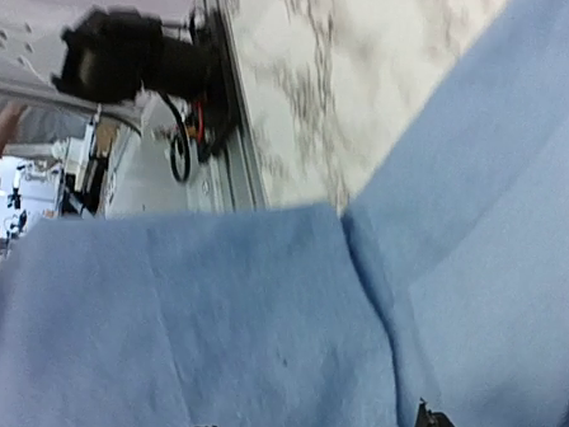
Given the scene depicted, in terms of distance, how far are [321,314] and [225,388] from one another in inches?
1.97

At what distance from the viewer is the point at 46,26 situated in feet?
1.033

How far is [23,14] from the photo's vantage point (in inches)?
12.15

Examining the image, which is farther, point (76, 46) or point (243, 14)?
point (243, 14)

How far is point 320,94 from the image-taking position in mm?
265

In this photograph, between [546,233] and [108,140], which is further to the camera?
[108,140]

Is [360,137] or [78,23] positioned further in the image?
[78,23]

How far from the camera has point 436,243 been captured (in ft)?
0.511

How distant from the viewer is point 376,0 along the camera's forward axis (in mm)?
232

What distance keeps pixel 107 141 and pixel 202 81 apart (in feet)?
2.515

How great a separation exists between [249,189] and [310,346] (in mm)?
172

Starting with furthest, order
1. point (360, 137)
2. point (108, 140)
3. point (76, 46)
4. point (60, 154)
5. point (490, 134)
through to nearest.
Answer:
point (60, 154) → point (108, 140) → point (76, 46) → point (360, 137) → point (490, 134)

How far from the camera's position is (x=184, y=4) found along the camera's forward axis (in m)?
0.580

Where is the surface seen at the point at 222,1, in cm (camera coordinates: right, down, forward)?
(-7.3, -24.5, 46.6)

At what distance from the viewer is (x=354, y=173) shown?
22.7cm

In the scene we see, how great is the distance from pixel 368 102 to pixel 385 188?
0.223ft

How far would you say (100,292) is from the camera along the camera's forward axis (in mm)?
170

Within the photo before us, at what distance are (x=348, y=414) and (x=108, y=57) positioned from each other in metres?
0.335

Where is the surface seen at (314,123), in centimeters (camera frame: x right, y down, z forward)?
(1.8, -5.5, 26.6)

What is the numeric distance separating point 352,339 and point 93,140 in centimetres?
118.4

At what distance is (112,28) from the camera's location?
33.8 cm

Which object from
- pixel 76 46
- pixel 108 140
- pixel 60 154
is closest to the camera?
pixel 76 46

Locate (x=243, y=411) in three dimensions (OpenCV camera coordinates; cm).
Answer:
(-1.7, 7.7, 15.9)
